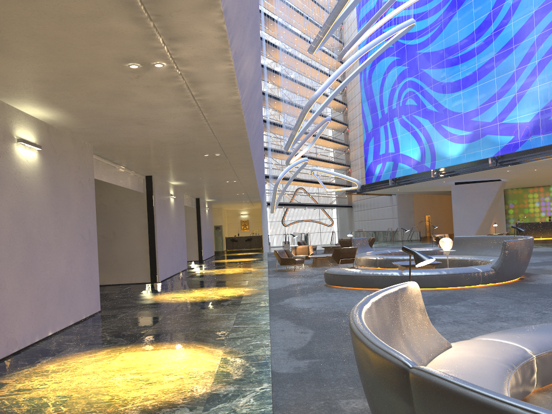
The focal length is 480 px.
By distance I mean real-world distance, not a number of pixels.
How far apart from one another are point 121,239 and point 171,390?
11390mm

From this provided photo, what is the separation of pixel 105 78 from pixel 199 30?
1825 mm

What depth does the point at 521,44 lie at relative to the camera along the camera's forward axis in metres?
25.1

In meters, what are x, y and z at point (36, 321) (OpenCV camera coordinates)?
(-3.59, 1.46, 7.15)

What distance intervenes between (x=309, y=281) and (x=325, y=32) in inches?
391

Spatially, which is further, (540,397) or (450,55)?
(450,55)

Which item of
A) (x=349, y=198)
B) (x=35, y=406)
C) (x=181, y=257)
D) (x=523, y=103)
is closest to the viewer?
(x=35, y=406)

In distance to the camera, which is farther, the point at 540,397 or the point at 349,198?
the point at 349,198

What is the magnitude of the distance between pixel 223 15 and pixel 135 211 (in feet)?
38.7

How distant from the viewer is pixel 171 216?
17813mm

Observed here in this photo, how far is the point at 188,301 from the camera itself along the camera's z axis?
10754 millimetres

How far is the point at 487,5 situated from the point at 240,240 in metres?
23.2

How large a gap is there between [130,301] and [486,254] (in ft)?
32.6

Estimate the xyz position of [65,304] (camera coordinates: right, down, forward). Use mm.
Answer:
(-3610, 1398, 8193)

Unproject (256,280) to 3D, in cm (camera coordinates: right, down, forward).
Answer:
(-59, 172, 1438)

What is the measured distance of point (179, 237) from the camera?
19.2m

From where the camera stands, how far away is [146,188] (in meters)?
15.3

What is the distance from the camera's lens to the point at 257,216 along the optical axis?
43.0 meters

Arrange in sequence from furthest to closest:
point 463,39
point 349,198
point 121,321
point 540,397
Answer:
point 349,198, point 463,39, point 121,321, point 540,397

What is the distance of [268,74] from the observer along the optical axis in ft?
153

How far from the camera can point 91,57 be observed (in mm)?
5132

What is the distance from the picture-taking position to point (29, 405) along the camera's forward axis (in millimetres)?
4421

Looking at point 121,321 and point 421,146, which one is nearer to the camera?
point 121,321
